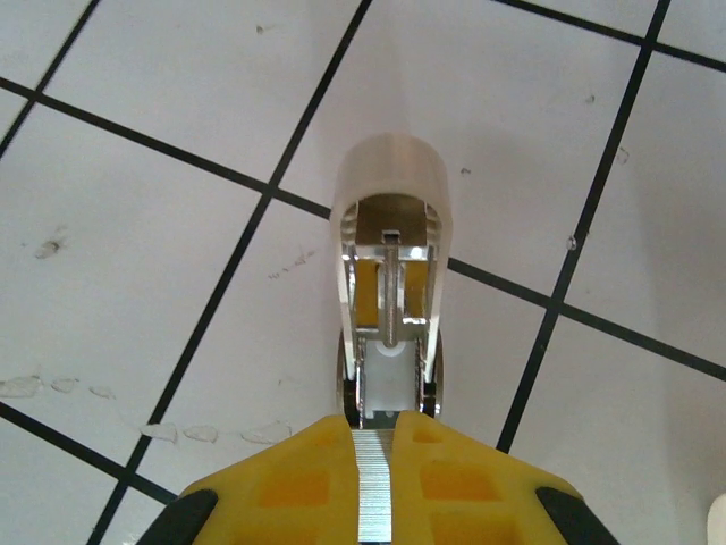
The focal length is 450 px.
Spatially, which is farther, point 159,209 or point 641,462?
point 159,209

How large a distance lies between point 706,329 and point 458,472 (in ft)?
0.363

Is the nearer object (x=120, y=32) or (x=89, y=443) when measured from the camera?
(x=89, y=443)

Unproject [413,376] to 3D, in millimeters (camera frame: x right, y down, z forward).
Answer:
(13, 25, 112)

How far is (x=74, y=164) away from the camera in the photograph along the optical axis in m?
0.159

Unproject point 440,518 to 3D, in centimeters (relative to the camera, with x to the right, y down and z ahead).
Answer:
(1.0, 3.1, 5.7)

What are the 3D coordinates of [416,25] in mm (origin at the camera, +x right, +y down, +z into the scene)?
(20, -92, 163)

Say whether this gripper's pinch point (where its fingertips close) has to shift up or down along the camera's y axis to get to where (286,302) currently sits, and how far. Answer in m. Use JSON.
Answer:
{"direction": "up", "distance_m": 0.026}

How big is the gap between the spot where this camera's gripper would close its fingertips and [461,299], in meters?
0.062

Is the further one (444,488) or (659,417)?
(659,417)

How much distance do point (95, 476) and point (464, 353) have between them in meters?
0.119

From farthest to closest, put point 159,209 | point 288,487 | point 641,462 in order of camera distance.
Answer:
point 159,209 > point 641,462 > point 288,487

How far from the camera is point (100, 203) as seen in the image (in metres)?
0.155

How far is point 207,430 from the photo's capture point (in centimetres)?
13.7

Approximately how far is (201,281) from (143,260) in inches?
0.86

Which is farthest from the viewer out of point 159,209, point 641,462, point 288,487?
point 159,209

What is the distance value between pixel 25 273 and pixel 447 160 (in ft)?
0.488

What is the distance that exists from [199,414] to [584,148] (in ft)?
0.498

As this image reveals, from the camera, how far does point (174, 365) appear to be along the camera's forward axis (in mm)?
142

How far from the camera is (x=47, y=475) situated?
0.450 ft

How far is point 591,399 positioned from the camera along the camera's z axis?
0.132m

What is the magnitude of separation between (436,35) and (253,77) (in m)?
0.068

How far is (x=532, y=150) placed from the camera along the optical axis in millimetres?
150

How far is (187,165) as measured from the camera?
15.6 centimetres

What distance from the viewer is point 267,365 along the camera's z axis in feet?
0.460

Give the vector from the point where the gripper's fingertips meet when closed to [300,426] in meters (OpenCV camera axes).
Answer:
(-0.021, 0.011, 0.043)

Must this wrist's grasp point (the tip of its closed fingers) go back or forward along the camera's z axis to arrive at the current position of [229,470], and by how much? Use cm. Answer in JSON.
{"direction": "back", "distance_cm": 2.3}
